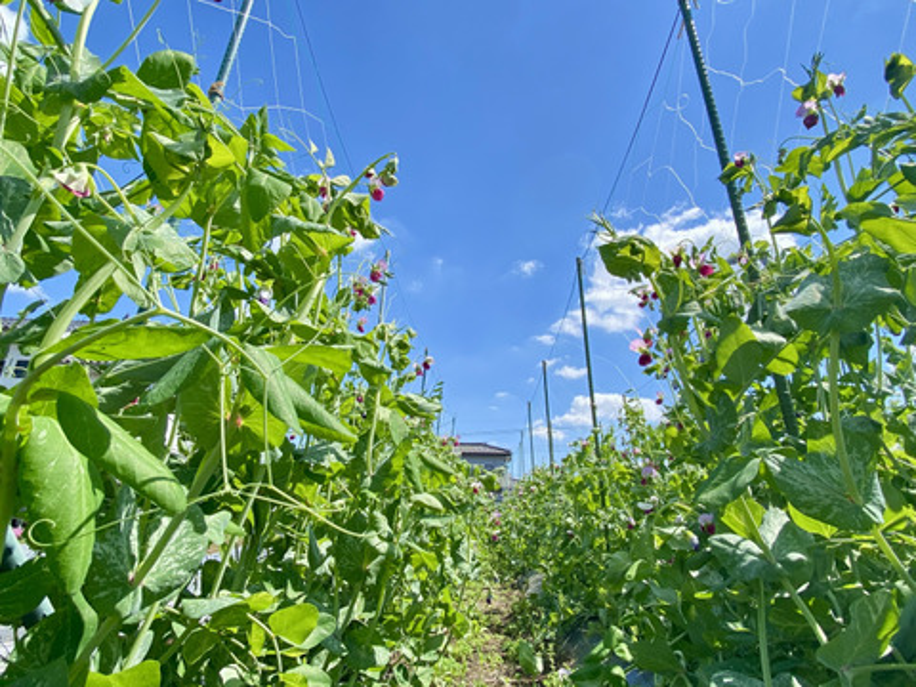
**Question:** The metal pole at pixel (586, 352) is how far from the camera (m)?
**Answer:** 3.22 meters

